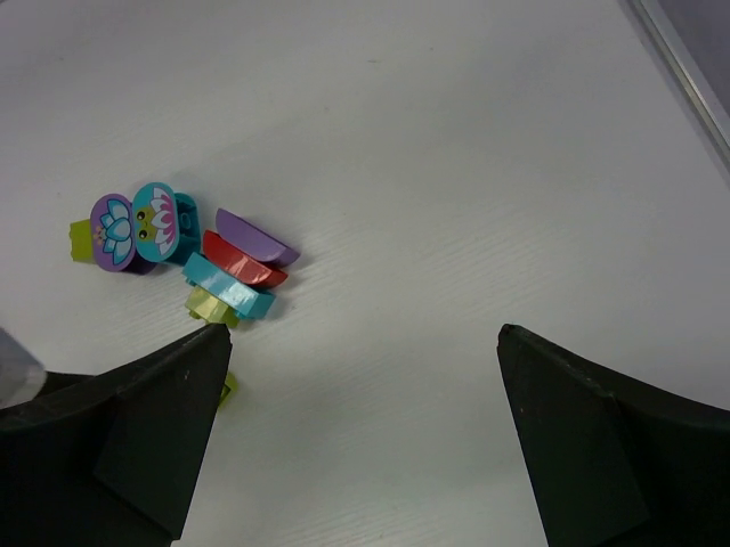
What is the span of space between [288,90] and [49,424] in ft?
1.125

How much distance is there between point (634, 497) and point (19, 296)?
18.67 inches

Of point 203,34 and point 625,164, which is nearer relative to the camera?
point 625,164

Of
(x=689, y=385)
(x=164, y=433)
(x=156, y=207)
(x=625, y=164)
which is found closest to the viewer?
(x=164, y=433)

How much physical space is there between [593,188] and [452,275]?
4.53 inches

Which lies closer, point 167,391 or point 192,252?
point 167,391

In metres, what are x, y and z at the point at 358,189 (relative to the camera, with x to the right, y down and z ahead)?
(-0.002, -0.063, 0.345)

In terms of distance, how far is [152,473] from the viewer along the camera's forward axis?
0.324 feet

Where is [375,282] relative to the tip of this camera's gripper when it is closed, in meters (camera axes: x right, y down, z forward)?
(0.011, -0.013, 0.185)

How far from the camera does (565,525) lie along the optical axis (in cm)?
9.9

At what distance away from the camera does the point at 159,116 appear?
15.24 inches

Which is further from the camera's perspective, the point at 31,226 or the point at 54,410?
the point at 31,226

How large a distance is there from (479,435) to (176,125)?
34.6 centimetres

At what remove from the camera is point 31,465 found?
0.064m

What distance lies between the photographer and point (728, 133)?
30.2 cm

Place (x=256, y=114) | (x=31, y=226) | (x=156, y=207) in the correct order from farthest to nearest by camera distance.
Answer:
(x=31, y=226) → (x=256, y=114) → (x=156, y=207)

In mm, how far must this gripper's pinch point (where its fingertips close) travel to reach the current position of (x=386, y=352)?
183

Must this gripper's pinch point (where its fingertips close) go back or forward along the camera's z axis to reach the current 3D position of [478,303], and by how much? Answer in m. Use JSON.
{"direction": "forward", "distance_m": 0.169}

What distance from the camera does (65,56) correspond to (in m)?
0.414

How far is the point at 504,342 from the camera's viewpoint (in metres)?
0.143

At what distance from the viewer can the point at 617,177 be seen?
0.309 metres

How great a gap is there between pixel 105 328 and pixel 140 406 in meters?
0.327

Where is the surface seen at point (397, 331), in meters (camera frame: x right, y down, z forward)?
(0.027, 0.043, 0.327)

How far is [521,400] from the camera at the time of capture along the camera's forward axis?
4.99 inches

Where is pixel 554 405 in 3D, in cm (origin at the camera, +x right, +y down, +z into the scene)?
(4.5, 3.1, 10.4)

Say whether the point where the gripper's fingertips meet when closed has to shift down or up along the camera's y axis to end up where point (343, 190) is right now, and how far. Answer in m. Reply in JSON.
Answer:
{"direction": "up", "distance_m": 0.083}

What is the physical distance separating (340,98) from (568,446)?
0.319 meters
